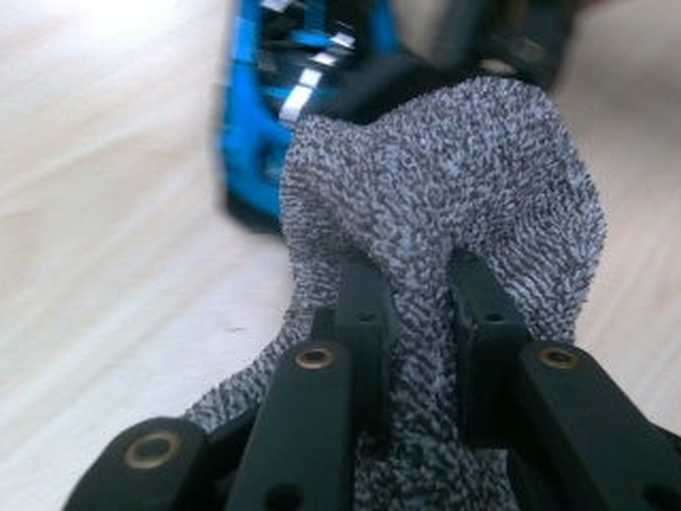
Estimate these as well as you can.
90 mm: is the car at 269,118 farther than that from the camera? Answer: Yep
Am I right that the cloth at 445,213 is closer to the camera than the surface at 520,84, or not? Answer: Yep
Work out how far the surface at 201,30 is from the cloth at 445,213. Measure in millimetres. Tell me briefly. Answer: Best guess: 167 mm.
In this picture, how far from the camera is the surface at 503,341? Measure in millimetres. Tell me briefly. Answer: Roughly 70 mm.
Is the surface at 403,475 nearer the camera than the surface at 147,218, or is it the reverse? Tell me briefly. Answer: The surface at 403,475 is in front.
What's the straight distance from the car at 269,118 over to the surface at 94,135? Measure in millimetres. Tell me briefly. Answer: About 72 mm apart.
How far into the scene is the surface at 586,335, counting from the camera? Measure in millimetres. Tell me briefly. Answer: Roughly 166 mm from the viewpoint.
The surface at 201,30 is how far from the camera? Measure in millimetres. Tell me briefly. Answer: Approximately 204 mm.
